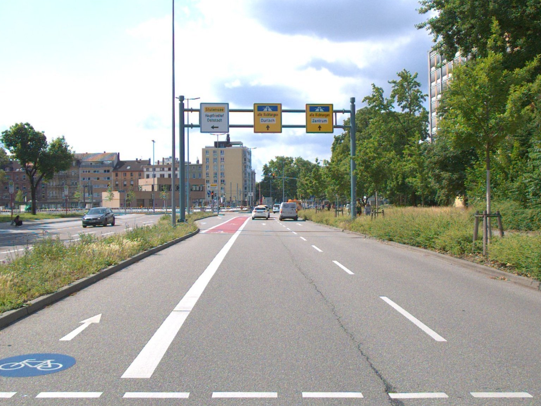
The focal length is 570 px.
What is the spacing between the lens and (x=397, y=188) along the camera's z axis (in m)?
63.5

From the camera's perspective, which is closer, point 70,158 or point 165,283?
point 165,283

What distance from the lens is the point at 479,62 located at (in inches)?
578

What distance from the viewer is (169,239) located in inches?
812

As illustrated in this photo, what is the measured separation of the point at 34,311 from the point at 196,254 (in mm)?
9090

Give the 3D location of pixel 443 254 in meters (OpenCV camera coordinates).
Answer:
(4.87, 1.37, 16.03)

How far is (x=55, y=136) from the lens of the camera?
72343mm

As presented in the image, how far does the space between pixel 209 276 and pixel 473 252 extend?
7460 mm

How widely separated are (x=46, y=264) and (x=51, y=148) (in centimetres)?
6580

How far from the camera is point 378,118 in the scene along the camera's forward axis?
6593cm

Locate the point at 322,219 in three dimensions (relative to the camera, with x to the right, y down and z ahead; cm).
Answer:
(426, 127, 4614)

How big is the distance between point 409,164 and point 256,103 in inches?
1096

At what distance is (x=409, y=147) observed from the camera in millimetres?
56609

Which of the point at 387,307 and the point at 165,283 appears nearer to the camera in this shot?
the point at 387,307

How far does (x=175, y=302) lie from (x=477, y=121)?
998 cm

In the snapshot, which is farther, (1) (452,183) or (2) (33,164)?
(2) (33,164)

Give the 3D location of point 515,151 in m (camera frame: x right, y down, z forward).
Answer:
(15.08, -3.03, 34.89)

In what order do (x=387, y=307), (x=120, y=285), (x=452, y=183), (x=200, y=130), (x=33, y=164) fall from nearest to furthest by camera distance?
(x=387, y=307)
(x=120, y=285)
(x=200, y=130)
(x=452, y=183)
(x=33, y=164)

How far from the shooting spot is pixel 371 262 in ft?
49.1

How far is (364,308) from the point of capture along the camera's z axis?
328 inches

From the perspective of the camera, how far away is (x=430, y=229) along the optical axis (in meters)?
18.3

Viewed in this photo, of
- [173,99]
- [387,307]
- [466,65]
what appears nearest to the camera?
[387,307]

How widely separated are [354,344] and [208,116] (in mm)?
29860
